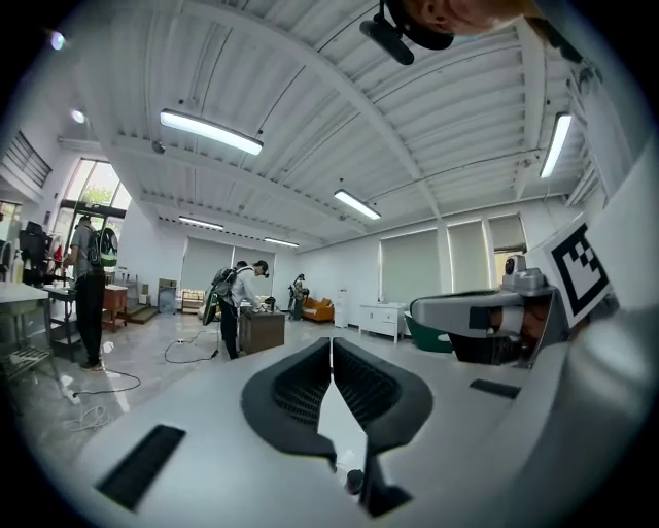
distance from camera to the spot at pixel <457, 154>? Reply in plain English.
The camera is 1.50m from the spot at pixel <457, 154>.
How much further from the camera does the spot at pixel <243, 249> appear to be than the spot at pixel <324, 167>? Reply in plain English.
Around 3.16m deeper.
Please determine whether the spot at pixel <251, 291> is closer to the camera than the spot at pixel <326, 295>.
Yep
